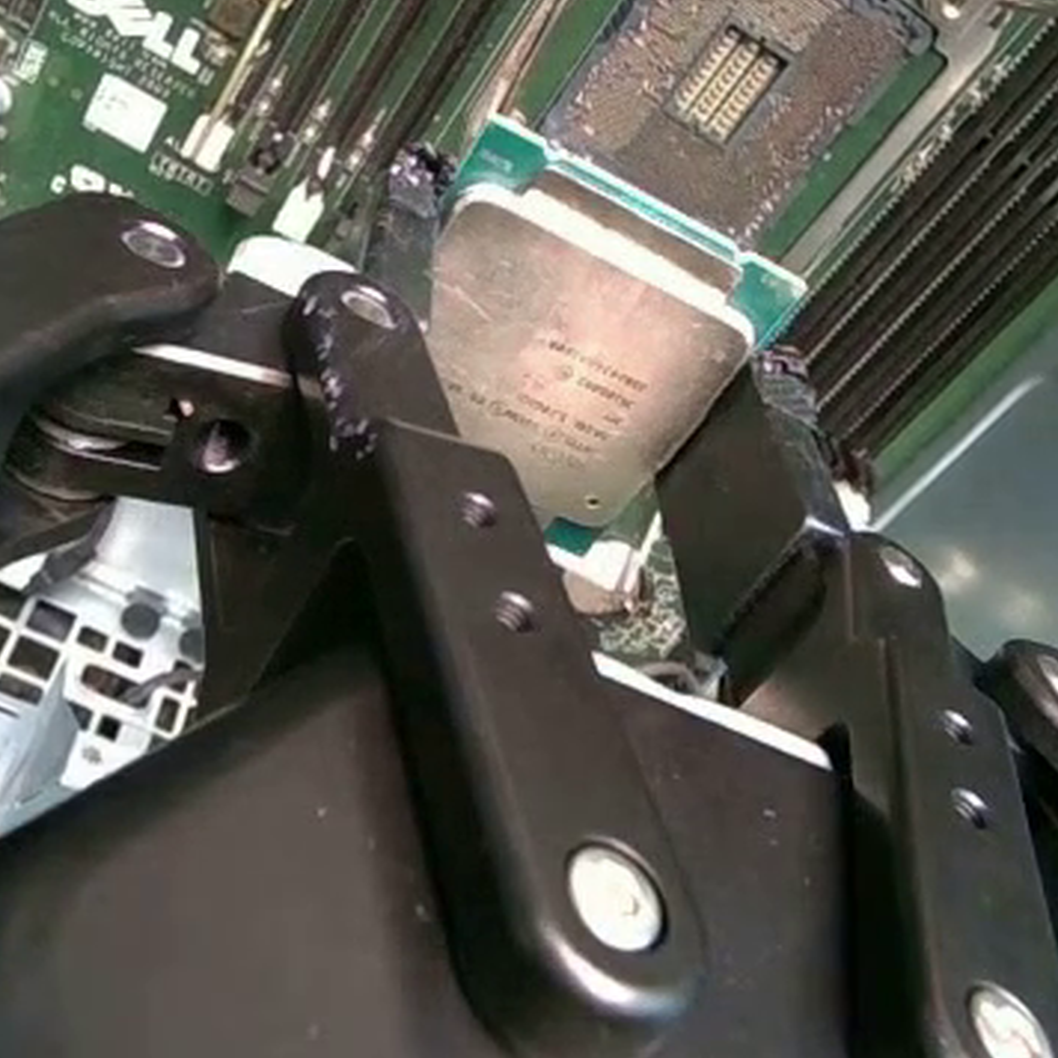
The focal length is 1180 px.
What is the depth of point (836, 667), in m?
0.108
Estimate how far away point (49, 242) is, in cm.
9.8
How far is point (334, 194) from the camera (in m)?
0.227
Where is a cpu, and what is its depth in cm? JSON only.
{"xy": [589, 361], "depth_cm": 14.9}
